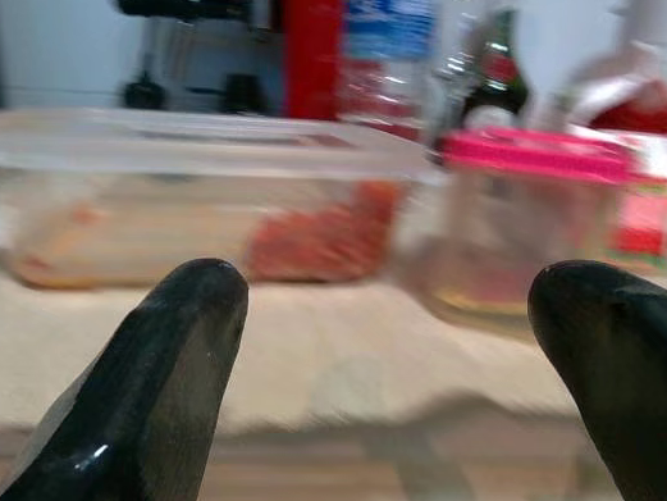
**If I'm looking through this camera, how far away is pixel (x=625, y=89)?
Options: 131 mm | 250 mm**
250 mm

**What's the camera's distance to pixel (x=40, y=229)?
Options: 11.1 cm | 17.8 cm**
17.8 cm

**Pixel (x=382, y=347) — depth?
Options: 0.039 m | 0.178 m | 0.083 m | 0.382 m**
0.178 m

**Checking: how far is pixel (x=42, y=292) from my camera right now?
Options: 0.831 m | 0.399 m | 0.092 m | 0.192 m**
0.192 m

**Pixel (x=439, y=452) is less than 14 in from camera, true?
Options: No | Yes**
Yes

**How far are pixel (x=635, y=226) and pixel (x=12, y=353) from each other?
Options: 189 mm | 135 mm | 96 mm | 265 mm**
265 mm

